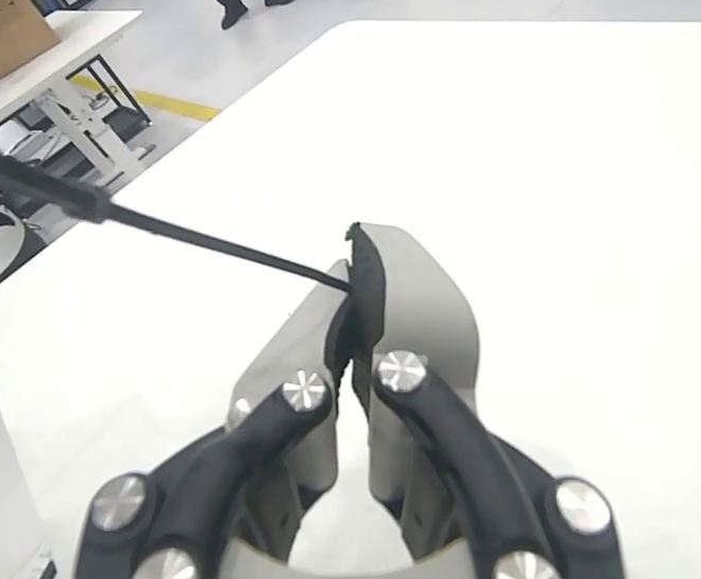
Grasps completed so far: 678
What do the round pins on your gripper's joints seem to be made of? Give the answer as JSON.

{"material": "metal"}

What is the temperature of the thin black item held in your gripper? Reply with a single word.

Unknown

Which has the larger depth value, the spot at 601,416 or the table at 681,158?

The table at 681,158

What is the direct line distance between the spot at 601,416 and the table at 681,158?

17.7 cm

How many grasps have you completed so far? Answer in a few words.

678 grasps

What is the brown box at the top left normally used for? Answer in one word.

Storage

